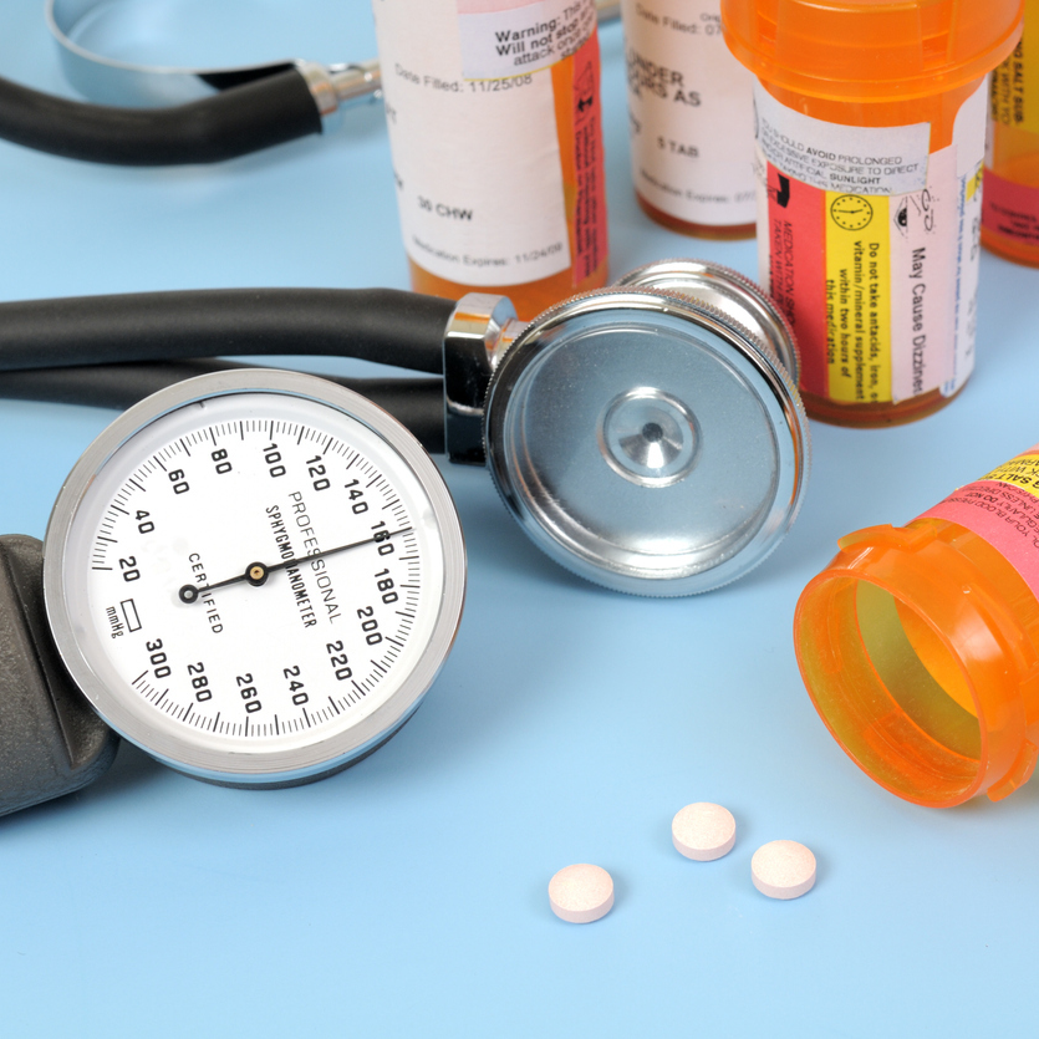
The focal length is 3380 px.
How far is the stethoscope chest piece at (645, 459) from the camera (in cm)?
44.1
